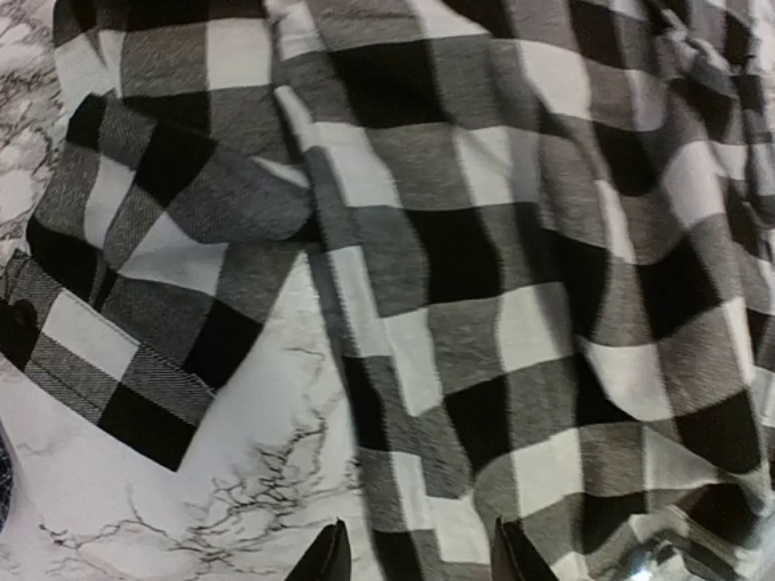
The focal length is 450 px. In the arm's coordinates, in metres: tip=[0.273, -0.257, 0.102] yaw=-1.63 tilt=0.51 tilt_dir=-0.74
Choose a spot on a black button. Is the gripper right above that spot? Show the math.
Black button: at (25, 316)
Going straight down, the gripper lands at: (348, 432)
Gap right in the picture ≈ -0.137 m
Gap up in the picture ≈ 0.052 m
Picture right, in the arm's axes = (cos(yaw), sin(yaw)) = (cos(-1.63), sin(-1.63)) = (-0.059, -0.998)
Picture up, in the arm's axes = (-sin(yaw), cos(yaw)) = (0.998, -0.059)
Move = gap right × picture right + gap up × picture up = -0.137 × (-0.059, -0.998) + 0.052 × (0.998, -0.059) = (0.060, 0.134) m
Goal = tip + move = (0.273, -0.257) + (0.060, 0.134) = (0.333, -0.123) m
Length of the move = √(0.060² + 0.134²) = 0.147 m
Lined up (within 0.02 m)? 0.147 ≥ 0.02, so no
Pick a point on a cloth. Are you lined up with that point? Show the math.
Cloth: at (529, 169)
Going straight down, the gripper lands at: (348, 432)
Gap right in the picture ≈ 0.070 m
Gap up in the picture ≈ 0.105 m
Picture right, in the arm's axes = (cos(yaw), sin(yaw)) = (cos(-1.63), sin(-1.63)) = (-0.059, -0.998)
Picture up, in the arm's axes = (-sin(yaw), cos(yaw)) = (0.998, -0.059)
Move = gap right × picture right + gap up × picture up = 0.070 × (-0.059, -0.998) + 0.105 × (0.998, -0.059) = (0.101, -0.076) m
Goal = tip + move = (0.273, -0.257) + (0.101, -0.076) = (0.374, -0.333) m
Length of the move = √(0.101² + (-0.076)²) = 0.126 m
Lined up (within 0.02 m)? 0.126 ≥ 0.02, so no
